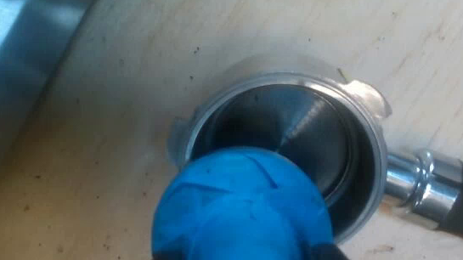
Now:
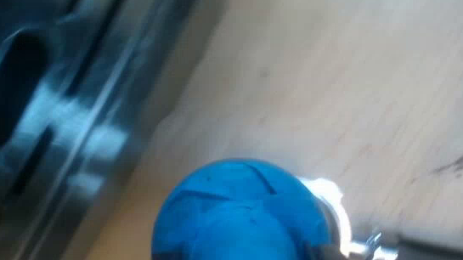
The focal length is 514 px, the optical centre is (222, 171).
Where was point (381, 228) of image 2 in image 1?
[439, 156]
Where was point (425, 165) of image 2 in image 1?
out of view
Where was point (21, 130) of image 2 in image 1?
out of view
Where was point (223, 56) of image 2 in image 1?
out of view
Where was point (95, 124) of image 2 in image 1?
out of view
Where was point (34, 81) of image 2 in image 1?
out of view
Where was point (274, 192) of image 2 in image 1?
moved
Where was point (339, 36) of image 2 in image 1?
out of view
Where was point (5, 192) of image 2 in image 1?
out of view
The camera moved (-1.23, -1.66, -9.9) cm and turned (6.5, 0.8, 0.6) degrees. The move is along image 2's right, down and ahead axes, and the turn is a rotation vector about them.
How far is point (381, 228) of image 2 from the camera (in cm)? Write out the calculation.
Same point in image 1: (439, 156)
Lens distortion: small
Corrected for the turn = (439, 156) rotated by (-6.5, -0.8, -0.6) degrees = (431, 212)
Parallax in x = 431 - 381 = 50 px
Pixels from centre = 431 - 222 = 209 px
Depth = (focal length · move right - pixels from centre · move ahead) / parallax = (514 · (-1.23) - 209 · (-9.9)) / 50 = (-632.22 - (-2069.1)) / 50 = 1436.88 / 50 = 28.7 cm
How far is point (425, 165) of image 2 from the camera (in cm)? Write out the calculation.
Same point in image 1: out of view, so can't triangulate
Estimated depth ≈ 29.2 cm
